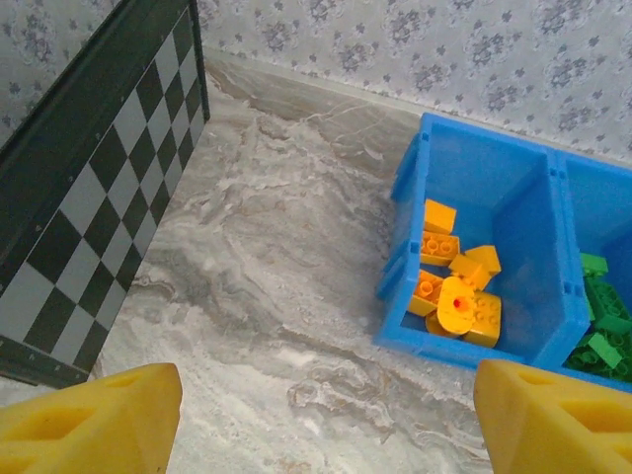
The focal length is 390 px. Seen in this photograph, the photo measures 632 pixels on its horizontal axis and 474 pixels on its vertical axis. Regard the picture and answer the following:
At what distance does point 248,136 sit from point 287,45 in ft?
0.56

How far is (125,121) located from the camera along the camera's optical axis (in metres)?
0.31

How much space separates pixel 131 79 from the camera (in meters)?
0.31

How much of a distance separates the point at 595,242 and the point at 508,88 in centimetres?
24.8

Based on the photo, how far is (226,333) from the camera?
0.39 meters

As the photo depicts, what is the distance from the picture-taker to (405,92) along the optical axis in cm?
60.3

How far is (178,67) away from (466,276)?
363 millimetres

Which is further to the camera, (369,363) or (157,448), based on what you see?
(369,363)

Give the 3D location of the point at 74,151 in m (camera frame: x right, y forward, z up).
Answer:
(-0.167, 0.261, 0.058)

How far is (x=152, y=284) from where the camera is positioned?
1.309 feet

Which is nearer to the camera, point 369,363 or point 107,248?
point 107,248

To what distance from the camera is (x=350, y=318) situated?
41.4 centimetres

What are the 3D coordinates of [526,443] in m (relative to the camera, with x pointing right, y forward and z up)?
(0.038, 0.071, -0.038)

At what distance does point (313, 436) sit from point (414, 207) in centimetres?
23.0

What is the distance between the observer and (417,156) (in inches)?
15.50

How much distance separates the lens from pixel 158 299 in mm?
393
